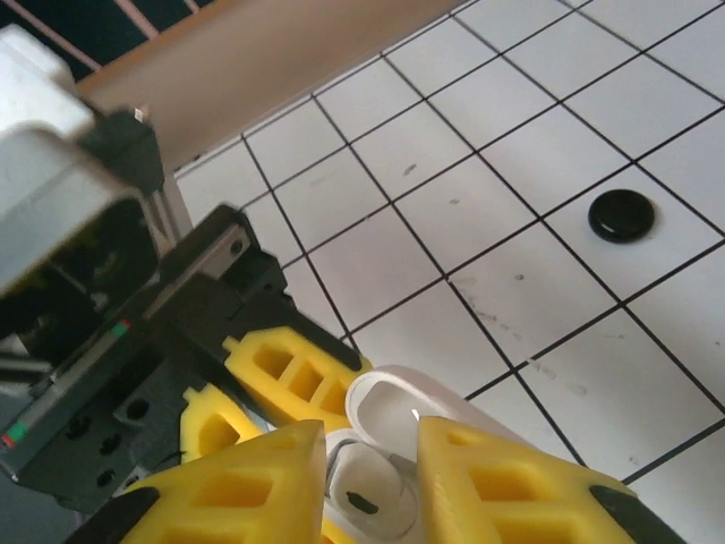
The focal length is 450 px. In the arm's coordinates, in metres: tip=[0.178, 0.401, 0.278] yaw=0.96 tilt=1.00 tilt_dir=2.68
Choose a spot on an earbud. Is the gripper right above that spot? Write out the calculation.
Earbud: at (368, 492)
Going straight down, the gripper lands at: (387, 452)
Offset right in the picture ≈ -0.005 m
Offset up in the picture ≈ -0.008 m
Picture right, in the arm's axes = (cos(yaw), sin(yaw)) = (cos(0.96), sin(0.96)) = (0.574, 0.819)
Picture up, in the arm's axes = (-sin(yaw), cos(yaw)) = (-0.819, 0.574)
Move = offset right × picture right + offset up × picture up = -0.005 × (0.574, 0.819) + (-0.008) × (-0.819, 0.574) = (0.004, -0.009) m
Target = tip + move = (0.178, 0.401) + (0.004, -0.009) = (0.182, 0.392) m
Length of the move = √(0.004² + (-0.009)²) = 0.010 m
Lined up (within 0.02 m)? 0.010 < 0.02, so yes
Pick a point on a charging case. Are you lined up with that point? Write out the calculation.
Charging case: at (386, 401)
Going straight down, the gripper lands at: (387, 452)
Offset right in the picture ≈ 0.001 m
Offset up in the picture ≈ 0.011 m
Picture right, in the arm's axes = (cos(yaw), sin(yaw)) = (cos(0.96), sin(0.96)) = (0.574, 0.819)
Picture up, in the arm's axes = (-sin(yaw), cos(yaw)) = (-0.819, 0.574)
Move = offset right × picture right + offset up × picture up = 0.001 × (0.574, 0.819) + 0.011 × (-0.819, 0.574) = (-0.008, 0.007) m
Target = tip + move = (0.178, 0.401) + (-0.008, 0.007) = (0.170, 0.408) m
Length of the move = √((-0.008)² + 0.007²) = 0.011 m
Lined up (within 0.02 m)? 0.011 < 0.02, so yes
